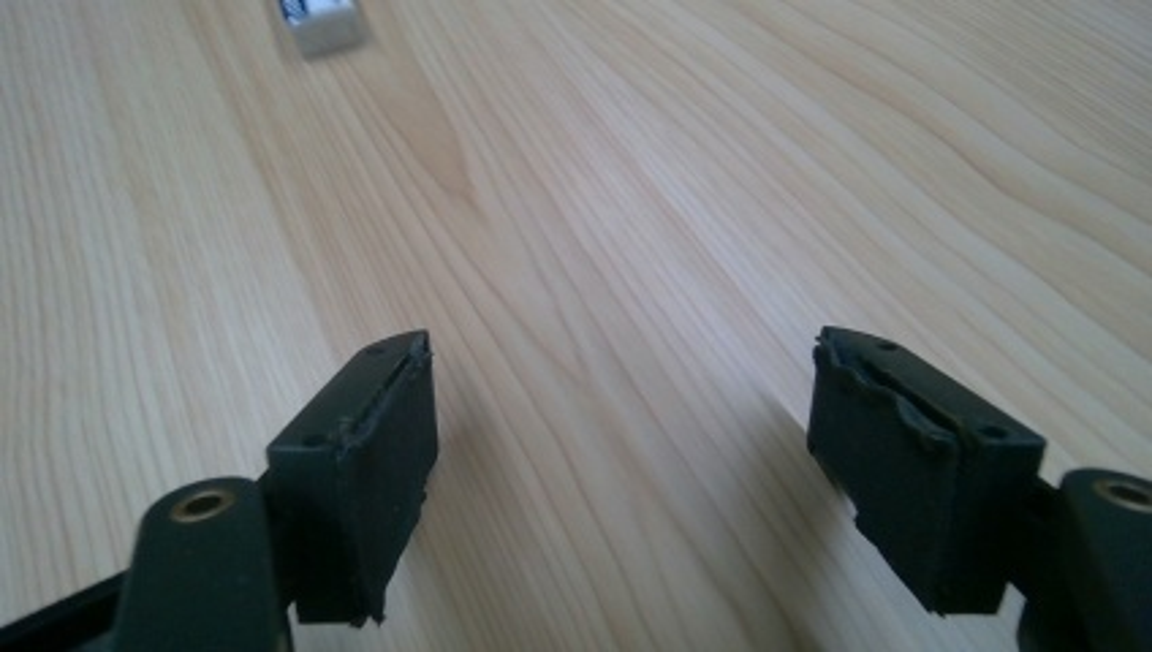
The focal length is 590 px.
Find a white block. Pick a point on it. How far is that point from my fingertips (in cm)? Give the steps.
Where the fingertips would meet: pixel (621, 371), depth ~ 11.2 cm
White block: pixel (319, 25), depth ~ 15.9 cm
Ahead = object depth - fingertip depth = 15.9 - 11.2 = 4.7 cm
Right of the fingertips ~ -7.8 cm
Down from the fingertips ~ -9.0 cm
Total distance = sqrt(ahead**2 + right**2 + down**2) = sqrt(4.7**2 + (-7.8)**2 + (-9.0)**2) = 12.8 cm
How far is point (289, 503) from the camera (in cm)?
6.2
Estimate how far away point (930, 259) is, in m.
0.125
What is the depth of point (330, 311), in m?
0.117
